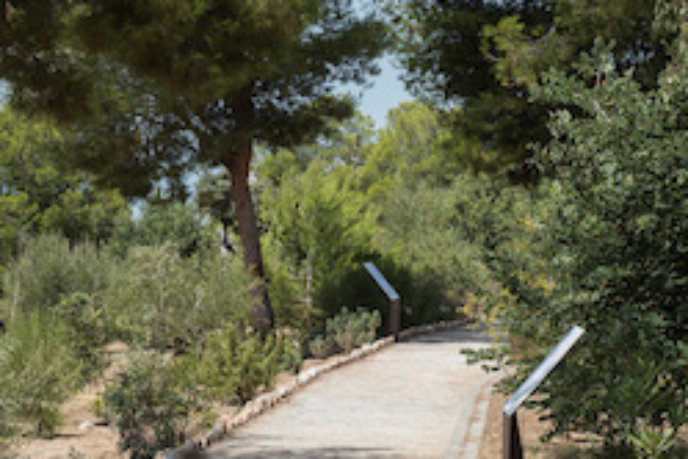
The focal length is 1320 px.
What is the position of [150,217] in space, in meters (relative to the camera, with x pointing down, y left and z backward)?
(-0.36, 5.66, -38.44)

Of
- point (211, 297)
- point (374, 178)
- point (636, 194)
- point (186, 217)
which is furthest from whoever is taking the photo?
point (374, 178)

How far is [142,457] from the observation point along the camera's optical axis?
1238 cm

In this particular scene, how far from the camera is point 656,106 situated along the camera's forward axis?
10874 millimetres

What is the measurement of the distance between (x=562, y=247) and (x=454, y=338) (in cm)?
1588

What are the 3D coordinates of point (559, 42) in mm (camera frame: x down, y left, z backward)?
(-3124, -3594, -22163)

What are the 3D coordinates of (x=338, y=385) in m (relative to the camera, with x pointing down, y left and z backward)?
(2.19, 0.09, -18.94)

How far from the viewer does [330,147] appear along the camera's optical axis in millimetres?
74839

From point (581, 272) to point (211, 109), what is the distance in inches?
583

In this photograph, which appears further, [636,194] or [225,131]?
[225,131]

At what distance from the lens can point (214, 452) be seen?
532 inches

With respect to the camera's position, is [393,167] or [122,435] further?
[393,167]

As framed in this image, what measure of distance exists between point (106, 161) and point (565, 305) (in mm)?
14953

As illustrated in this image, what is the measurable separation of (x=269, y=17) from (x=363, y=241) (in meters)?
15.0

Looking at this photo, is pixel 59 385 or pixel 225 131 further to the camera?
pixel 225 131

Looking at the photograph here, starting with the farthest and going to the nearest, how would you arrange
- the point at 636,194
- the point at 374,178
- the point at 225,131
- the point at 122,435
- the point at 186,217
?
the point at 374,178, the point at 186,217, the point at 225,131, the point at 122,435, the point at 636,194

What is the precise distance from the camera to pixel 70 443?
570 inches

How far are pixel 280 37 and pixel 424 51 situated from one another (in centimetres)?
1382

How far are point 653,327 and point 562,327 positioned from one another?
1.09 m

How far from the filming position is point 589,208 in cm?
1105

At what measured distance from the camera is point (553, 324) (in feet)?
37.3

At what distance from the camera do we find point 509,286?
40.9 ft

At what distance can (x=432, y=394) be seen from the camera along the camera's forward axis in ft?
59.1
